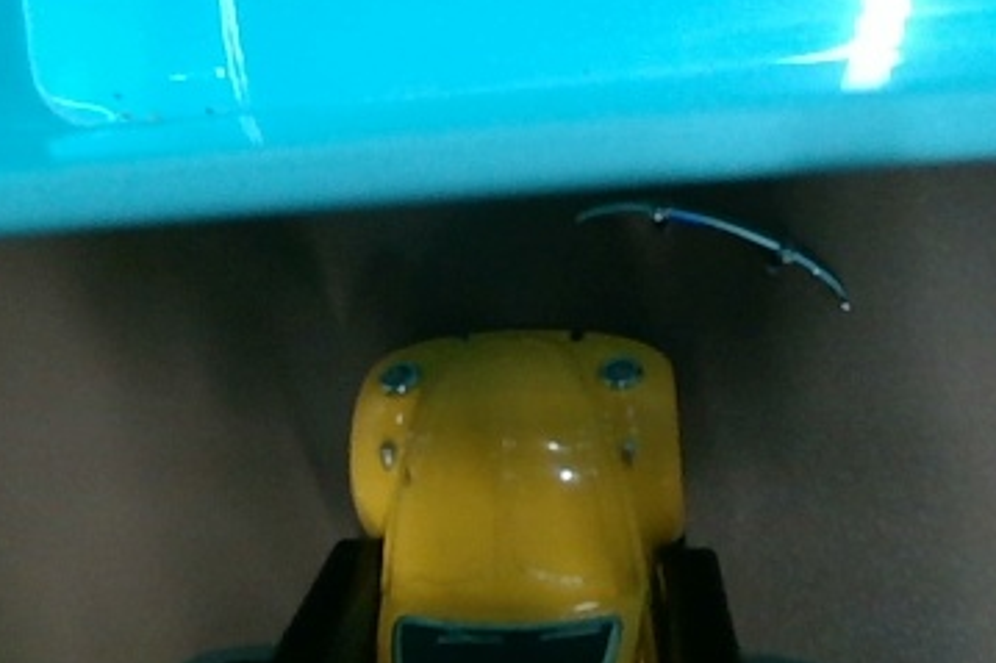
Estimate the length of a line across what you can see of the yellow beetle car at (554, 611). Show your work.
Actual span: about 3.6 cm
Edges: (381, 611), (650, 611)
Span in pixels = 650 - 381 = 269 px
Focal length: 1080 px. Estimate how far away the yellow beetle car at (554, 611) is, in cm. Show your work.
Distance = focal length * actual span / span in pixels = 1080 * 3.6 / 269 = 14.5 cm
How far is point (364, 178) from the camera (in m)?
0.095
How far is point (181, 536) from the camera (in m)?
0.184
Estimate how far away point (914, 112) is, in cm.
8.0
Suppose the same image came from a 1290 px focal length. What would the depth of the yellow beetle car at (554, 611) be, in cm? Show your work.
Distance = focal length * actual span / span in pixels = 1290 * 3.6 / 269 = 17.3 cm
